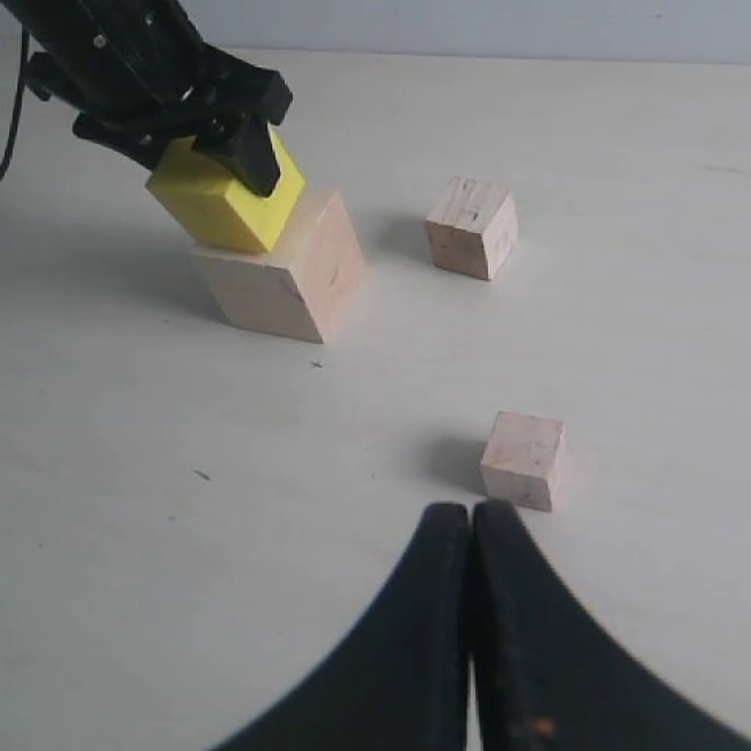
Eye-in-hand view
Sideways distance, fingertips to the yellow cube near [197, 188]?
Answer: 15.4 cm left
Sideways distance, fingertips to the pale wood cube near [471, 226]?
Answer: 1.1 cm right
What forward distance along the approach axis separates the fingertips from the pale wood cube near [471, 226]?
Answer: 43.2 cm
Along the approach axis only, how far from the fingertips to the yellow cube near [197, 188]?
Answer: 36.5 cm
